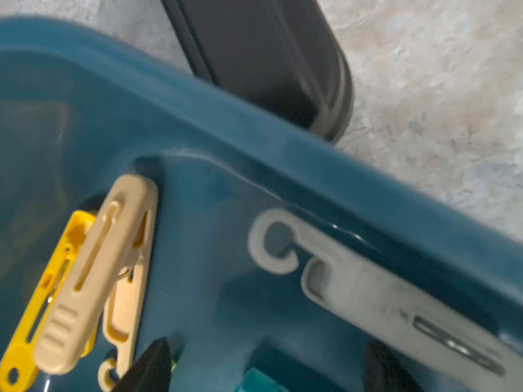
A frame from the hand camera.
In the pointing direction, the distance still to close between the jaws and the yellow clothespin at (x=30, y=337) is 9 mm.
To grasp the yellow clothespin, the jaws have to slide left.
